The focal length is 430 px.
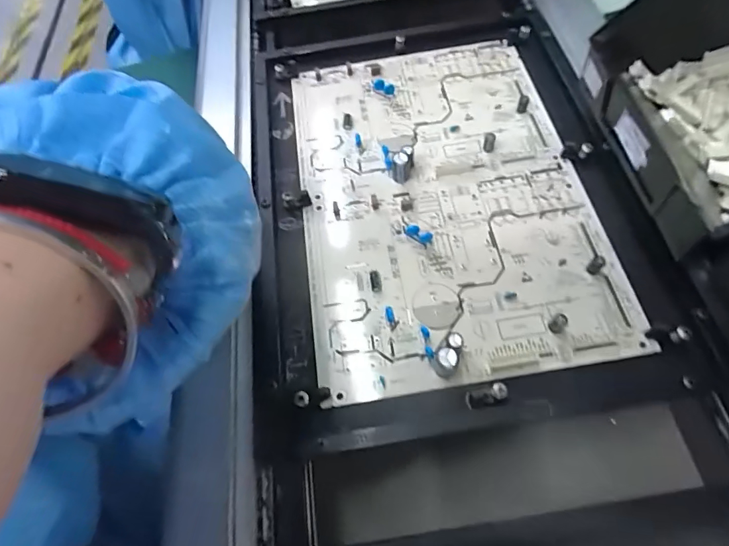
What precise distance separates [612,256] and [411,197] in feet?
0.450

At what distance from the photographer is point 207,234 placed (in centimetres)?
14.3

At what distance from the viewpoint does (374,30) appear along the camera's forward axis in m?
0.391

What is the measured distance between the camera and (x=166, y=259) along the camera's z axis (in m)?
0.122

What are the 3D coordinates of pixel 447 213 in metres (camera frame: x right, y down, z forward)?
(0.058, -0.042, 0.302)

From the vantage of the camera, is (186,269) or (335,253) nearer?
(186,269)

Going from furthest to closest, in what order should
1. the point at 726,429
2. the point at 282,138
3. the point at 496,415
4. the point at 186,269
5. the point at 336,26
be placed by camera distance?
the point at 336,26 > the point at 282,138 > the point at 726,429 > the point at 496,415 > the point at 186,269

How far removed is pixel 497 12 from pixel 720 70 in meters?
0.186

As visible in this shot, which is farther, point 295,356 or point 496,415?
point 295,356

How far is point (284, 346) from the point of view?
0.270 metres

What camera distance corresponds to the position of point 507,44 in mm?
381

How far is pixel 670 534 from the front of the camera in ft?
0.689

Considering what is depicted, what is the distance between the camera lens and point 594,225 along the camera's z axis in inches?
11.38

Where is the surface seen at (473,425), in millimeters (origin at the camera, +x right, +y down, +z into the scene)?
(58, 81, 235)

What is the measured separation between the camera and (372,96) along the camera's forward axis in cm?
36.1

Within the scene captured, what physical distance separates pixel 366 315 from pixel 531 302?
0.103m

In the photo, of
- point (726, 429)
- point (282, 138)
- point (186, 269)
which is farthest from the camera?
point (282, 138)

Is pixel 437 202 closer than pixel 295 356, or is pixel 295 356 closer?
pixel 295 356

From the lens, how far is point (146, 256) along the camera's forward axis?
0.118 metres

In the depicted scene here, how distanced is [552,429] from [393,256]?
0.186 m

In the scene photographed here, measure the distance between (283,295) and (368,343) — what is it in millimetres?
66

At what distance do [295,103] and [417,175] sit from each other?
5.23 inches

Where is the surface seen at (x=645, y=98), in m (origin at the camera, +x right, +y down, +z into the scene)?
(0.185, -0.115, 0.279)
